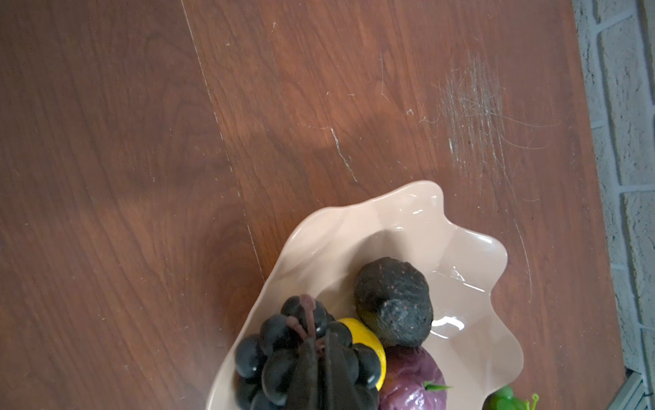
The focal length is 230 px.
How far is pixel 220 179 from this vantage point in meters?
0.177

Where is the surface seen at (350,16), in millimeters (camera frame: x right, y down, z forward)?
(28, -180, 225)

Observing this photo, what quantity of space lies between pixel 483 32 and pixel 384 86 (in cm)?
19.3

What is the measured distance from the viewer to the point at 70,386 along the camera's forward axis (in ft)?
0.469

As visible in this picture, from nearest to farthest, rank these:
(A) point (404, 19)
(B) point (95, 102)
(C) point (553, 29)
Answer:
(B) point (95, 102), (A) point (404, 19), (C) point (553, 29)

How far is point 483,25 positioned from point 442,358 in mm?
387

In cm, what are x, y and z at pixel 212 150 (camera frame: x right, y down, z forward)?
(-8.4, -4.4, 17.6)

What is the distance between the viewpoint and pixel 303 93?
20.4cm

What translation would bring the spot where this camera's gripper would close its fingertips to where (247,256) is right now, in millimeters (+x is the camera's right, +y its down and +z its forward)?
(-59, -18, 90)

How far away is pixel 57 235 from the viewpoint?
0.142 m

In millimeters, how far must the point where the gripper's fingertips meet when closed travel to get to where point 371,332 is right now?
98

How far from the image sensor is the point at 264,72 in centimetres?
19.2

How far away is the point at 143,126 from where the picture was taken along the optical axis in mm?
159

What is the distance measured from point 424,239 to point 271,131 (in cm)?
17.0

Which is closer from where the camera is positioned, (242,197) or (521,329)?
(242,197)

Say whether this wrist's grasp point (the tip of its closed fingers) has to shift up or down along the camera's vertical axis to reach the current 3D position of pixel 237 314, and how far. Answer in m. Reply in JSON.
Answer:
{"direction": "down", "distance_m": 0.024}

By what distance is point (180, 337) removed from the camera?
0.166 metres

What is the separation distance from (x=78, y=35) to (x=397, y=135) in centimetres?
25.7

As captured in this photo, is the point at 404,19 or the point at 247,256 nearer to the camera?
the point at 247,256

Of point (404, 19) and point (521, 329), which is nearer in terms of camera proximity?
point (404, 19)

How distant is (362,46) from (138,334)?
29.5 cm

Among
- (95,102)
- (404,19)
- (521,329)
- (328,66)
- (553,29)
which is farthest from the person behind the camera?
(553,29)

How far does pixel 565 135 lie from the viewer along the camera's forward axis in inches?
15.15

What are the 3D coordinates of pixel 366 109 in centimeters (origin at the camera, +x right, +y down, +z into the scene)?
(4.4, -9.7, 23.0)

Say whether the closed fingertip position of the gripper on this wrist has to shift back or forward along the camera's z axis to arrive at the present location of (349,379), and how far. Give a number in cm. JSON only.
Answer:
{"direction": "back", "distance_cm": 2.5}

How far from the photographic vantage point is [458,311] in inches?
8.97

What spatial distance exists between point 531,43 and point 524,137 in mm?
139
